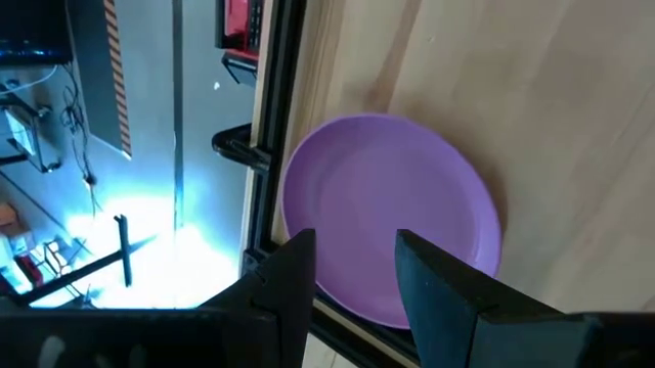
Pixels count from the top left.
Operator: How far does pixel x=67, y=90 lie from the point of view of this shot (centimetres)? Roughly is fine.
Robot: Somewhere near 251 centimetres.
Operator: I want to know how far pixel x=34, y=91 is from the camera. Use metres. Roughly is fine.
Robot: Roughly 2.84 metres from the viewpoint.
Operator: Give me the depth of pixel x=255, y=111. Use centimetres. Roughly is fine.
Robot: It's roughly 33 centimetres from the lens.
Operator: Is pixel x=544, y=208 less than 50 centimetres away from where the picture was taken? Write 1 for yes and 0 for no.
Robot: 1
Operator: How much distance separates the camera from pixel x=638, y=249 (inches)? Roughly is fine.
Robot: Maybe 8 inches.
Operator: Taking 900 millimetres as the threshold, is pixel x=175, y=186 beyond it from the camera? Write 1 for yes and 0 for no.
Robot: 1
